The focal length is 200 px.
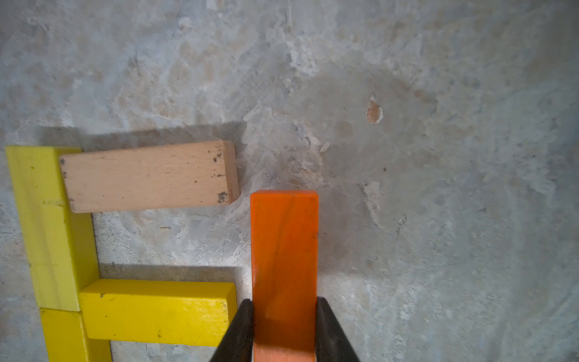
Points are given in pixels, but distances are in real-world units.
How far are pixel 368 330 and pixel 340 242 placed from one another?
55 millimetres

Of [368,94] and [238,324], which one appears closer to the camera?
[238,324]

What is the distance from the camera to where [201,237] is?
0.404 ft

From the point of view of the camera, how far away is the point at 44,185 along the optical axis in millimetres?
110

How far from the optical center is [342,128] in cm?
10.7

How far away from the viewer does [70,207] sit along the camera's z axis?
11.5 cm

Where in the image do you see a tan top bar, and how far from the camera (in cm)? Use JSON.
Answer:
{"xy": [147, 177], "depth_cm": 10.4}

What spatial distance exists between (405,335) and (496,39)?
0.491 feet

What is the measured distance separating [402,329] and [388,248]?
4.9cm

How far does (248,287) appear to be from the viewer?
12.5 centimetres

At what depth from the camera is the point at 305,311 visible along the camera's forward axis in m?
0.084

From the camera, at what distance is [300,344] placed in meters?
0.086

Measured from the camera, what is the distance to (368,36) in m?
0.099

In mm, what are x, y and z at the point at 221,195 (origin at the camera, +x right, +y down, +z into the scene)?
(-30, 2, 101)

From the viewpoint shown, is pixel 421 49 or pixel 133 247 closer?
pixel 421 49

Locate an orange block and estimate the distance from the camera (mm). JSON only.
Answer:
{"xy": [284, 250], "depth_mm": 81}

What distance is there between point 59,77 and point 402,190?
204 mm

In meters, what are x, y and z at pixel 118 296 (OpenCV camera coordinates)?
(-0.095, 0.056, 0.118)

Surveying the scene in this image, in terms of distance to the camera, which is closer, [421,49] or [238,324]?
[238,324]
